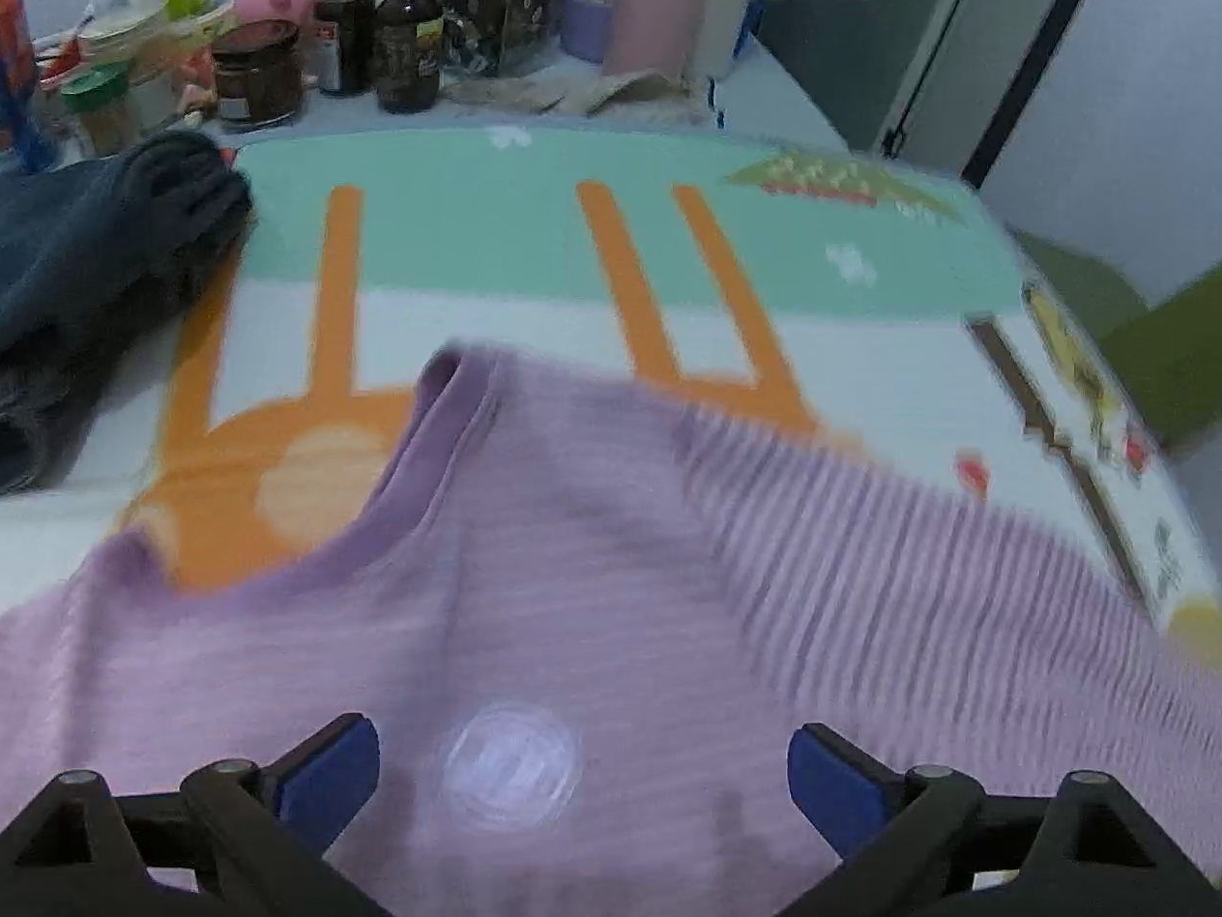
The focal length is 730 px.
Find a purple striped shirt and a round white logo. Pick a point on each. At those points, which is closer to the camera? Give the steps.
Purple striped shirt: at (605, 605), depth ≈ 25.0 cm
Round white logo: at (511, 764), depth ≈ 22.0 cm
Depths: 22.0 < 25.0
Closer: round white logo
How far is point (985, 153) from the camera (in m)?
1.261
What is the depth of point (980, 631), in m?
0.253
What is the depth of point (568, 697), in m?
0.233
